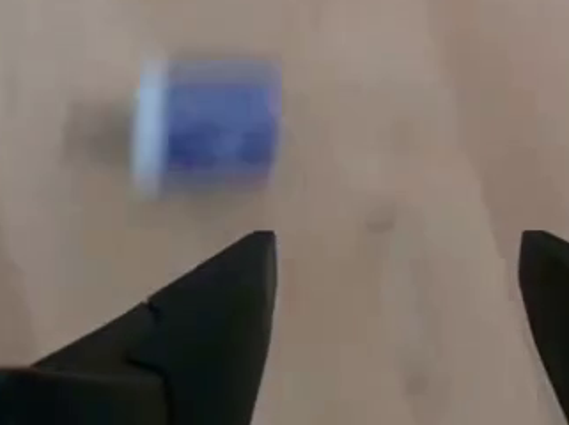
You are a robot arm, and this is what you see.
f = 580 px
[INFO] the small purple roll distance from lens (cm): 13.6
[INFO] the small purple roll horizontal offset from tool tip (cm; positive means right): -4.2
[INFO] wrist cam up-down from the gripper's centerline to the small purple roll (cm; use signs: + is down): -1.5
